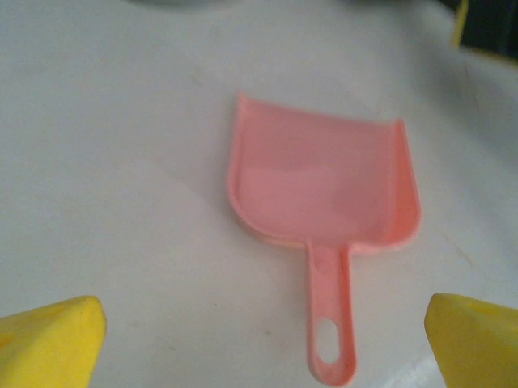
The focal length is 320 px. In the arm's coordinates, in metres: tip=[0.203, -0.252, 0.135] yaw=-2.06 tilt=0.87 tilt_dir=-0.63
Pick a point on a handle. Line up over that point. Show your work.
Handle: pixel (328, 263)
Going straight down, the gripper lands at: (235, 323)
Offset right in the image ~ 0.064 m
Offset up in the image ~ 0.039 m
Image right, in the arm's axes = (cos(yaw), sin(yaw)) = (cos(-2.06), sin(-2.06)) = (-0.470, -0.883)
Image up, in the arm's axes = (-sin(yaw), cos(yaw)) = (0.883, -0.470)
Move = offset right * image right + offset up * image up = 0.064 * (-0.470, -0.883) + 0.039 * (0.883, -0.470) = (0.004, -0.075) m
Target = tip + move = (0.203, -0.252) + (0.004, -0.075) = (0.207, -0.327) m
Distance to move = sqrt(0.004**2 + (-0.075)**2) = 0.075 m
Lined up before moving (within 0.02 m)? 0.075 >= 0.02, so no
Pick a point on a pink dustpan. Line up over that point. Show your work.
Pink dustpan: pixel (320, 183)
Going straight down, the gripper lands at: (235, 323)
Offset right in the image ~ 0.066 m
Offset up in the image ~ 0.102 m
Image right, in the arm's axes = (cos(yaw), sin(yaw)) = (cos(-2.06), sin(-2.06)) = (-0.470, -0.883)
Image up, in the arm's axes = (-sin(yaw), cos(yaw)) = (0.883, -0.470)
Move = offset right * image right + offset up * image up = 0.066 * (-0.470, -0.883) + 0.102 * (0.883, -0.470) = (0.059, -0.106) m
Target = tip + move = (0.203, -0.252) + (0.059, -0.106) = (0.262, -0.358) m
Distance to move = sqrt(0.059**2 + (-0.106)**2) = 0.121 m
Lined up before moving (within 0.02 m)? 0.121 >= 0.02, so no
